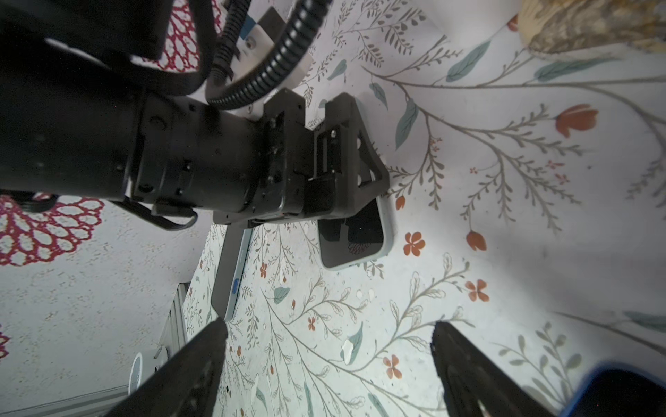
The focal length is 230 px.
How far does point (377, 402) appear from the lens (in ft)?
0.53

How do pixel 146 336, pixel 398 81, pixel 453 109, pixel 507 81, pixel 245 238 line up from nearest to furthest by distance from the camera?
pixel 507 81 < pixel 453 109 < pixel 398 81 < pixel 245 238 < pixel 146 336

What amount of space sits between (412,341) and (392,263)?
49 mm

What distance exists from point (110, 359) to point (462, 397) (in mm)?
775

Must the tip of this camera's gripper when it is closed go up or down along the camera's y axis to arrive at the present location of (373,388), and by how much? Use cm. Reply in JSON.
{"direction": "down", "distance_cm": 7.3}

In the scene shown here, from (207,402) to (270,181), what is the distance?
91mm

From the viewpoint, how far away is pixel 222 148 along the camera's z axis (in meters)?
0.12

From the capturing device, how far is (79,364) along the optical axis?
50.6cm

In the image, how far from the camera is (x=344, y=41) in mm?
278

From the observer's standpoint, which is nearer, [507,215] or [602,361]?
[602,361]

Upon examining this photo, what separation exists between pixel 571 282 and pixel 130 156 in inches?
8.01

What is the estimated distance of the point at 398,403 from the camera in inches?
6.02

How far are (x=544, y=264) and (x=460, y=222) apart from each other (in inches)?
1.72

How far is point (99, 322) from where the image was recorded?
499 millimetres

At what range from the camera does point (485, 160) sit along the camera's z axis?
0.477ft

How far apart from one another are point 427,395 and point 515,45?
0.21 meters

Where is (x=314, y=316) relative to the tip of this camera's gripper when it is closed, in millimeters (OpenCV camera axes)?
(-16, 50, 128)

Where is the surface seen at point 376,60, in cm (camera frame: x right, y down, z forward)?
(4.6, -13.3, 23.3)

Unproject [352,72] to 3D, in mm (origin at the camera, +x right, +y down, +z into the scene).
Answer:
(24, -134, 256)

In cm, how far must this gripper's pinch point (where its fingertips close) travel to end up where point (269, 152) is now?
9.2

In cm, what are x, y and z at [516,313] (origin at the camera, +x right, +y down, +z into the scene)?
(9.7, 5.3, 12.0)

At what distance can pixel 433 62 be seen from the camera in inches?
7.34

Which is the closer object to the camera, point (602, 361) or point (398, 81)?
point (602, 361)

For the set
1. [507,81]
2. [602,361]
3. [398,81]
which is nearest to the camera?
[602,361]

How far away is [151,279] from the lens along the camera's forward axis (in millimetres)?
528

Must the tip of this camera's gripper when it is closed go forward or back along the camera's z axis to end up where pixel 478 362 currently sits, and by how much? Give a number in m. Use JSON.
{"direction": "back", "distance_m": 0.020}

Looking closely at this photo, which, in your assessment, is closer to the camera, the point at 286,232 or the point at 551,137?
the point at 551,137
